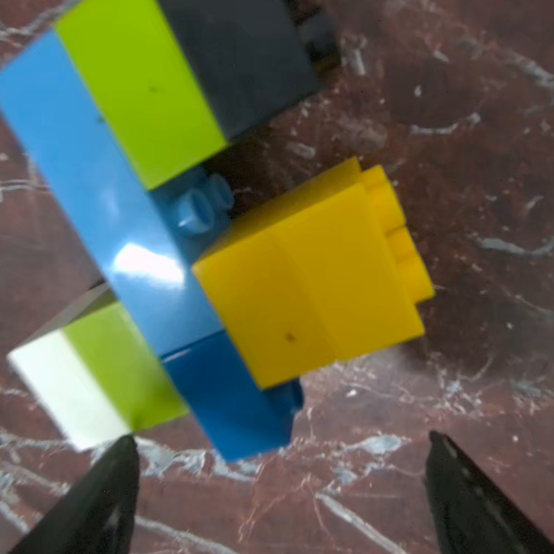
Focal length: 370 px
How far should you strafe to line up with the yellow brick at [313, 279]? Measure in cm. Tell me briefly.
Answer:
About 0.6cm right, I think.
aim check on the clamped lime-green brick at [117, 36], tolerance 4cm
Answer:
no
How far past the fingertips, in the pointing direction, is the clamped lime-green brick at [117, 36]? Measure in cm. Tell me briefly.
Answer:
About 1.6cm.
Estimate the vertical offset, in the gripper frame, from the end-effector axis to the yellow brick at [313, 279]. Measure in cm. Answer in a sentence.
Answer:
Go 4.6cm up.
